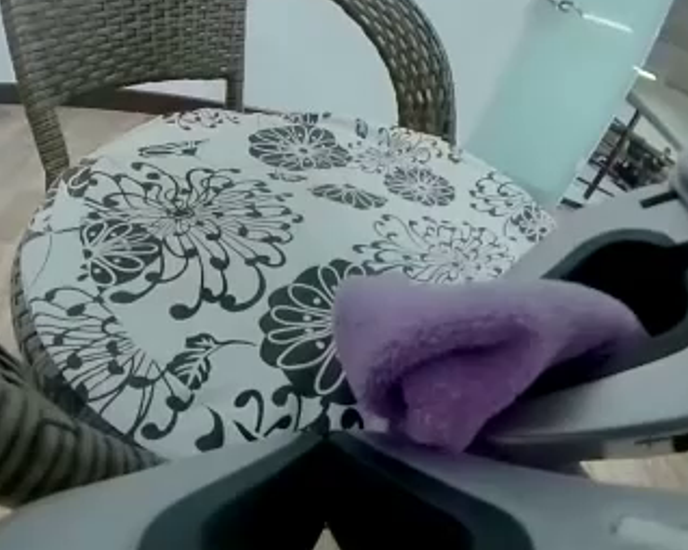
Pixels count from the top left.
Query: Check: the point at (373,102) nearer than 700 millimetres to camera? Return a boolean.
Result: False
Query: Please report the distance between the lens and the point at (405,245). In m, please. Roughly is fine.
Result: 0.23 metres.
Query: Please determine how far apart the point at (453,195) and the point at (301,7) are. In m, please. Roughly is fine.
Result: 1.22 metres.
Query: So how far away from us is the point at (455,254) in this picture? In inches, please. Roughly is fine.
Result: 9 inches.
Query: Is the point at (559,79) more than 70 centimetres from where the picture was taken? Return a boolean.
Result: True
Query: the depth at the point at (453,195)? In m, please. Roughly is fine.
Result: 0.31 metres.
